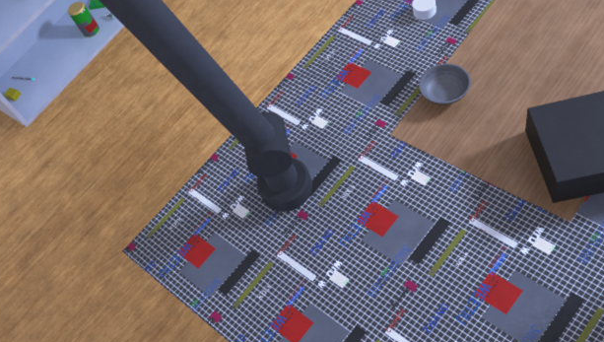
The cap at (424, 7) appears at a camera distance of 47.2 inches.
Looking at the bowl at (444, 84) and the surface at (75, 160), the camera sits closer to the bowl at (444, 84).
The Euclidean distance from the surface at (506, 101) to the cap at (424, 7) measures 9.6 inches.
Between the surface at (52, 178) and the surface at (506, 101), the one that lies farther from the camera is the surface at (52, 178).
Measured in 3D, the distance from the surface at (52, 178) to the bowl at (444, 84) is 57.9 inches.
Between the surface at (125, 279) and the surface at (302, 329), the one more in the foreground is the surface at (302, 329).
The surface at (131, 302) appears at a camera distance of 72.0 inches.
